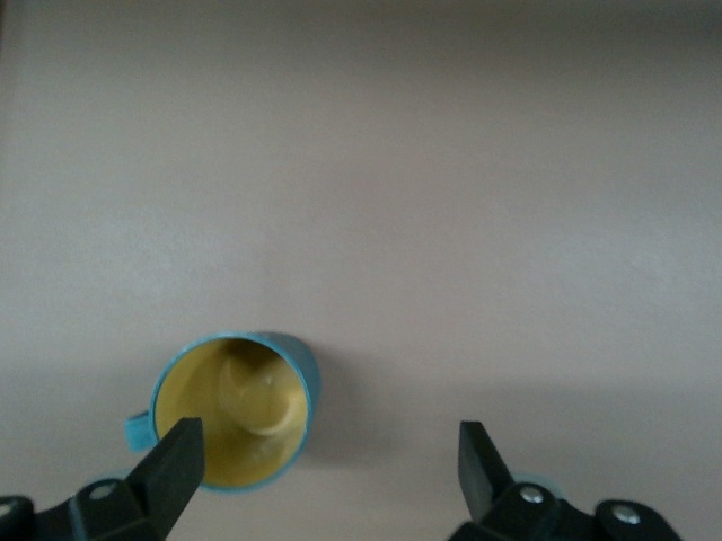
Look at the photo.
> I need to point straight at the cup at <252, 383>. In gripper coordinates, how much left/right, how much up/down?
Move 6.9 centimeters left and 3.9 centimeters down.
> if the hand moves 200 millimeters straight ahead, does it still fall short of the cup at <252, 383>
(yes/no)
No
